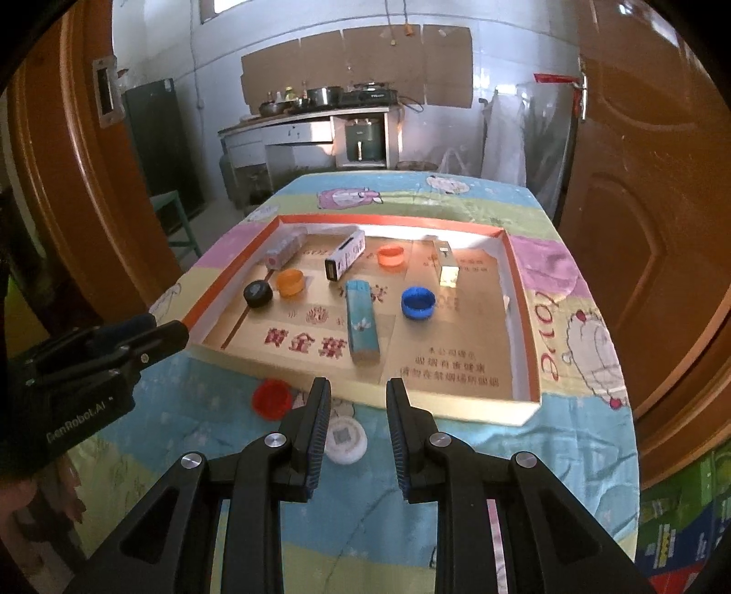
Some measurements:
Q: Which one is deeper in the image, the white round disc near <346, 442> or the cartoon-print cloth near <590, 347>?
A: The cartoon-print cloth.
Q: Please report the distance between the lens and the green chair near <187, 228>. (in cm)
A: 143.9 cm.
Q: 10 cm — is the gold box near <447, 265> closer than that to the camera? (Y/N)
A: N.
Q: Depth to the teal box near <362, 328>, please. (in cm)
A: 22.7 cm.
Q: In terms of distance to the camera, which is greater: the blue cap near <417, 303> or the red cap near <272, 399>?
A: The blue cap.
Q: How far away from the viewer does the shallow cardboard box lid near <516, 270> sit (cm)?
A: 23.9 cm.
